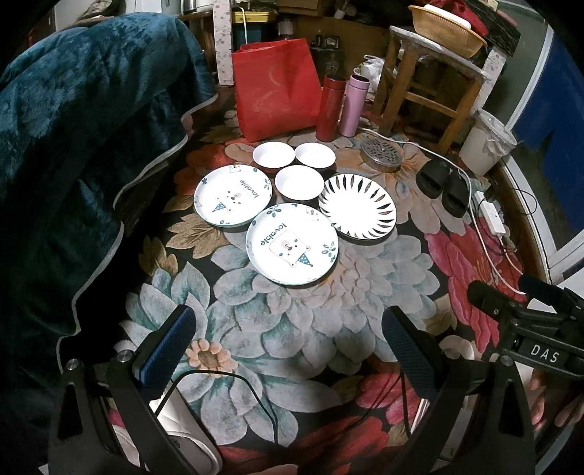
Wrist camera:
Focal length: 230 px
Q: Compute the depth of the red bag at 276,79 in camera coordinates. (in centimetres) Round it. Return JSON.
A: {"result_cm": 46}
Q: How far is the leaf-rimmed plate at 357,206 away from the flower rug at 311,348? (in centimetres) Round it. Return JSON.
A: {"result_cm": 35}
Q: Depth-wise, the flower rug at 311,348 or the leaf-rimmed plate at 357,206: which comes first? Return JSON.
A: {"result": "flower rug"}
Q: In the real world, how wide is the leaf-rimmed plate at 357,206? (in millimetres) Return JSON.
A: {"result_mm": 193}
